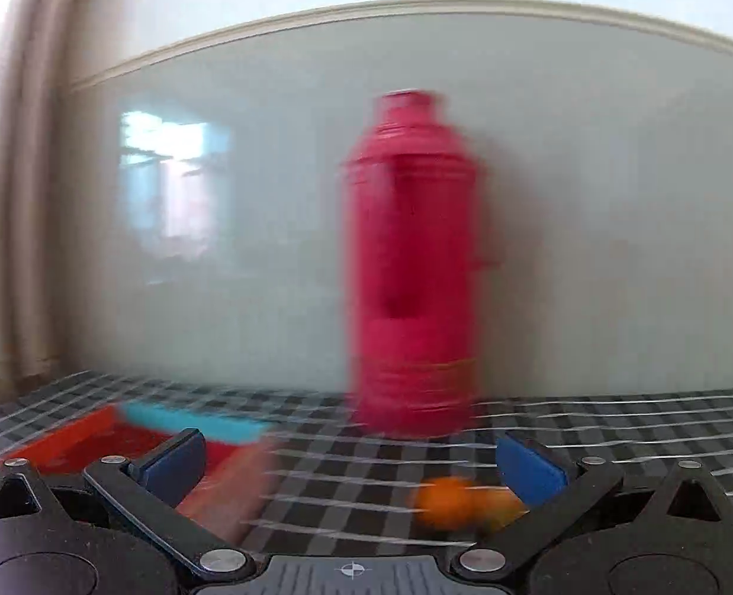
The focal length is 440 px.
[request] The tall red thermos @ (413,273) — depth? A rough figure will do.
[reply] Approx. 41cm
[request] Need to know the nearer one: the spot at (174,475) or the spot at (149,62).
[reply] The spot at (174,475)
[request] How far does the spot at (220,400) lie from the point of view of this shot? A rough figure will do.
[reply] Approx. 54cm
